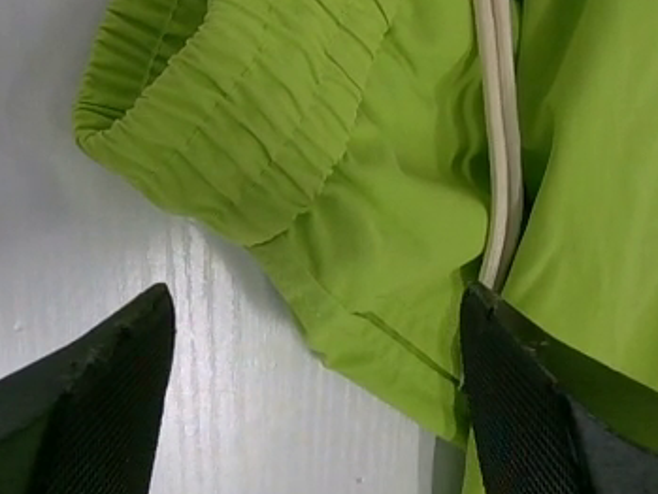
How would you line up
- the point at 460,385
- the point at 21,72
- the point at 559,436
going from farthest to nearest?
the point at 460,385, the point at 21,72, the point at 559,436

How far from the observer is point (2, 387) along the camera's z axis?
9.5 centimetres

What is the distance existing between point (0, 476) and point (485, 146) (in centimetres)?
16.2

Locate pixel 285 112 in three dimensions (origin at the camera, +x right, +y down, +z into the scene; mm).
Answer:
(-9, -29, 155)

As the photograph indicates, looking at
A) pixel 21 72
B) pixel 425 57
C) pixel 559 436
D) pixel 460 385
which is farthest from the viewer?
pixel 460 385

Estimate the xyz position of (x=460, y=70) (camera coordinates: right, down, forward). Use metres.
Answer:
(0.035, -0.048, 0.196)

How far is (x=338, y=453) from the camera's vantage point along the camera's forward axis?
22.5 cm

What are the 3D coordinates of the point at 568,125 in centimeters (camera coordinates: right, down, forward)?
(6.4, -3.3, 19.5)

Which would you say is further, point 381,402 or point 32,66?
point 381,402

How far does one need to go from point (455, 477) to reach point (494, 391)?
14.9 centimetres

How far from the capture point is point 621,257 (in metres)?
0.223

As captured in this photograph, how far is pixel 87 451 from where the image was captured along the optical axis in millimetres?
96

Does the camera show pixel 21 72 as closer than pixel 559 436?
No

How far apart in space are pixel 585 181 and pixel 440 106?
0.046m

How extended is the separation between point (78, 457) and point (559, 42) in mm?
162

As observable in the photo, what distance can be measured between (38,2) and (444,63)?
10.1 centimetres

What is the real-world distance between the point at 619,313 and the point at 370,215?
0.341 feet

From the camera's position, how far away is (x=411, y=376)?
0.740 ft

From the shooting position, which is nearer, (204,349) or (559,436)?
(559,436)

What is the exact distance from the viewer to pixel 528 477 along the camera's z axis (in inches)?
4.03

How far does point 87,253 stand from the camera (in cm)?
16.9

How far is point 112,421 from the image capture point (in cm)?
10.7

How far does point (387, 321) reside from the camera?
0.699 feet
